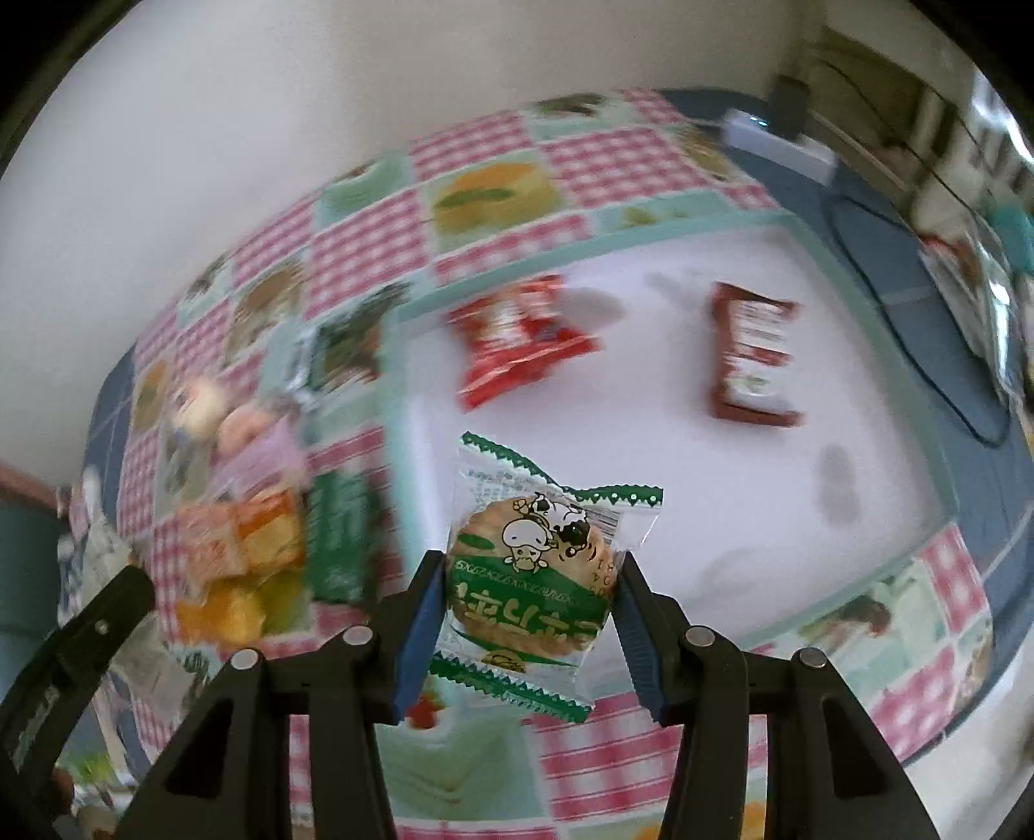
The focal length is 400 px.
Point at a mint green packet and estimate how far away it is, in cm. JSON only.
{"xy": [536, 549], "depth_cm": 10.2}
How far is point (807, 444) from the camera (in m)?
0.178
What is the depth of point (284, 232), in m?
0.338
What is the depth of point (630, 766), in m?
0.142
